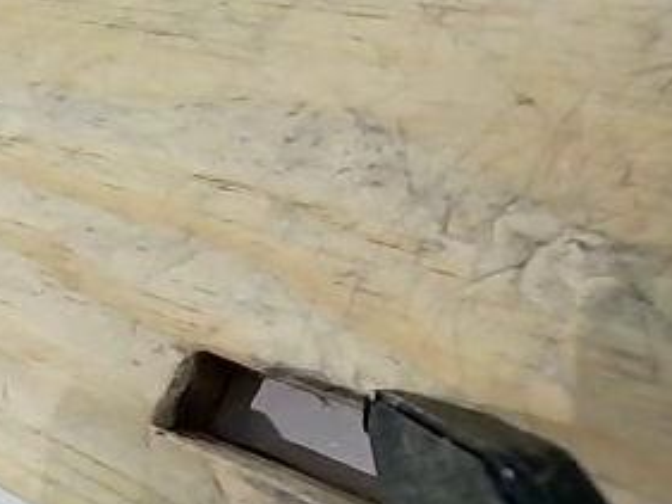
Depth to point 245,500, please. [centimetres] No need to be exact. ~9 centimetres
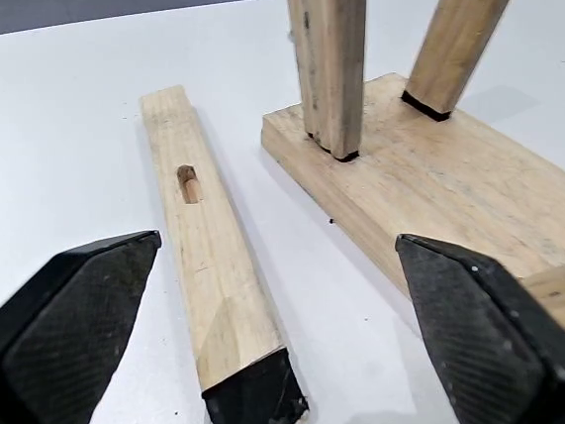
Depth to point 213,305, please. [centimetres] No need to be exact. ~13 centimetres
